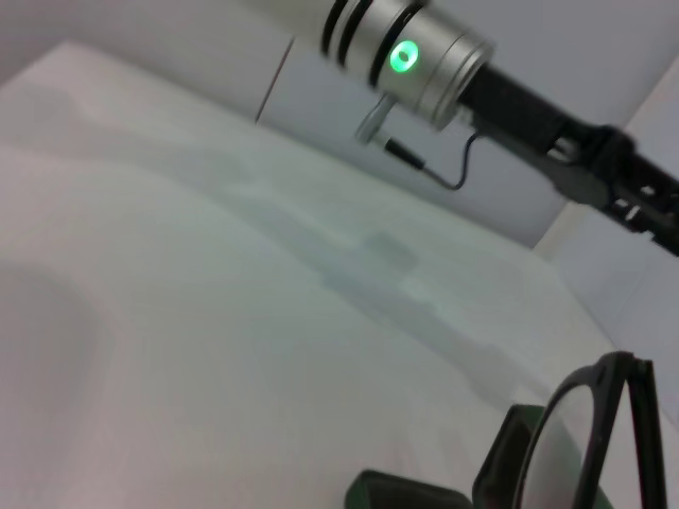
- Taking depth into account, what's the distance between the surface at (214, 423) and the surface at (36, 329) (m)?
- The 3D distance between the surface at (214, 423) and the surface at (36, 329) comes to 0.086m.
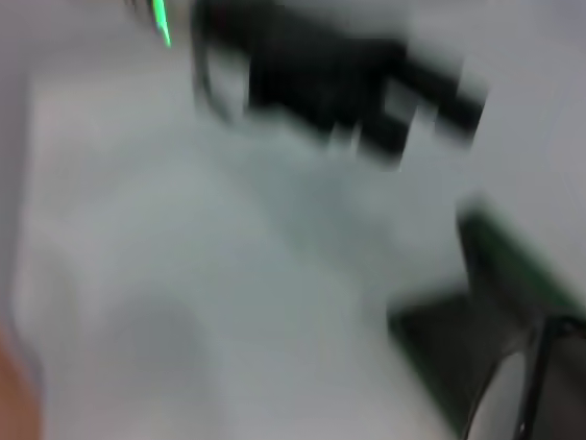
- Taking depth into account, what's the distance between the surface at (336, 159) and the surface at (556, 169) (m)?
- The 3D distance between the surface at (336, 159) and the surface at (556, 169) comes to 0.167m.
